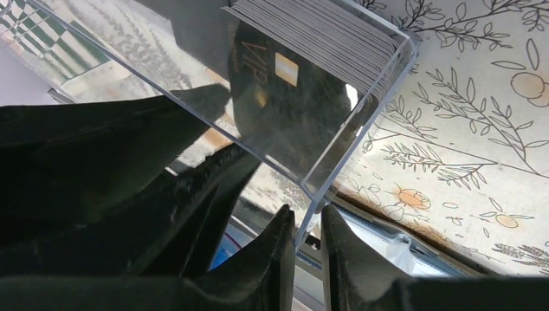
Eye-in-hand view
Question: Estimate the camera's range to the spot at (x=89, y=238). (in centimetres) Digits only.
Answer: 9.0

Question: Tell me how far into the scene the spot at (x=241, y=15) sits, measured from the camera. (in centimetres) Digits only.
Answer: 11.7

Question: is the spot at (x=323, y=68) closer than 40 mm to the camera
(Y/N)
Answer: N

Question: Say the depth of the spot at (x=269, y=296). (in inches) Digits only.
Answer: 2.7

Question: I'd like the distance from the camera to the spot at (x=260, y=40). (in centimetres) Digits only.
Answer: 11.9

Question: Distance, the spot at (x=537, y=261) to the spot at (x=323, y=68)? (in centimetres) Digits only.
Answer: 14.0

